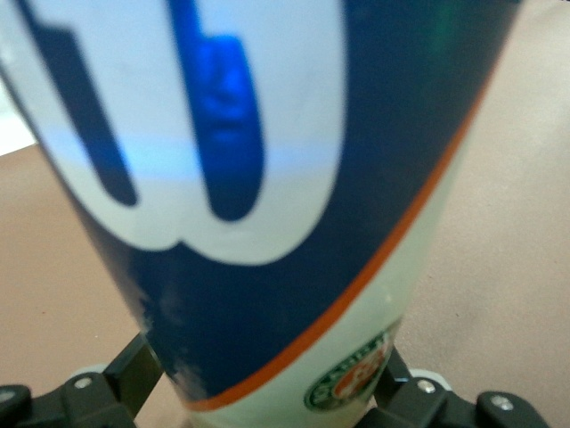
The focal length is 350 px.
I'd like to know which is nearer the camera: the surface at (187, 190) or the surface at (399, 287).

the surface at (187, 190)

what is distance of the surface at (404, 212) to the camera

139 mm

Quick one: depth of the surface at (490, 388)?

183 mm

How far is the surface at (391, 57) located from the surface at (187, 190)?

46 mm

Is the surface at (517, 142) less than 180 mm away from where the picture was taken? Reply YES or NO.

NO

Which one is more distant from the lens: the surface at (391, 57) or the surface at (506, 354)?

the surface at (506, 354)

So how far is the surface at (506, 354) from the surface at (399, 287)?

72 mm

